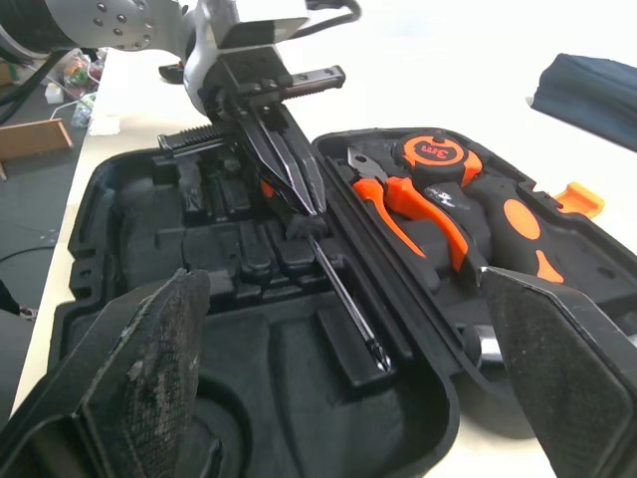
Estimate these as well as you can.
The surface at (441,109) is less than 10 inches from camera, true?
Options: No | Yes
Answer: No
Range to the surface at (581,174)?
Options: 23.9 inches | 14.6 inches | 39.3 inches
Answer: 14.6 inches
What distance is the surface at (219,463) from the camera at?
Options: 8.8 inches | 5.4 inches
Answer: 5.4 inches
Need to know if the surface at (403,211) is further from the camera than the surface at (227,464).
Options: No | Yes
Answer: Yes
